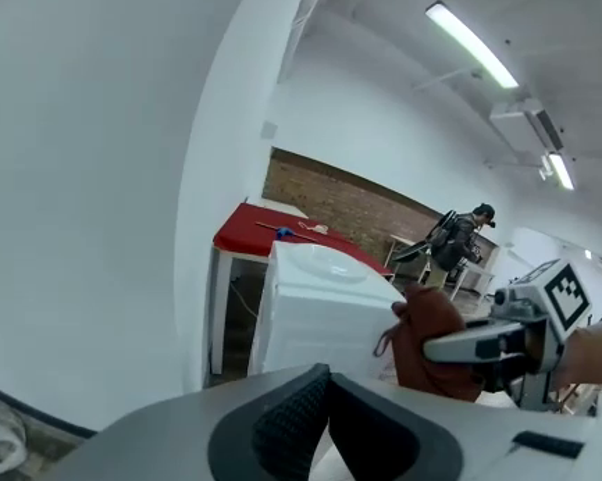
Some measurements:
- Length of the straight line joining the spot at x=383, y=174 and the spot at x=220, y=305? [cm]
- 290.7 centimetres.
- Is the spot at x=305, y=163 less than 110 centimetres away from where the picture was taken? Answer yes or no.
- No.
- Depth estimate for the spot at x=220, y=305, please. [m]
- 0.838 metres.
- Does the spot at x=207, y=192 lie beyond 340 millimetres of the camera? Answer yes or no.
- Yes.
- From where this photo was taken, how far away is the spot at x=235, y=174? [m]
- 0.975 metres.
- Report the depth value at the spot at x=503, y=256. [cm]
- 379.9 centimetres.
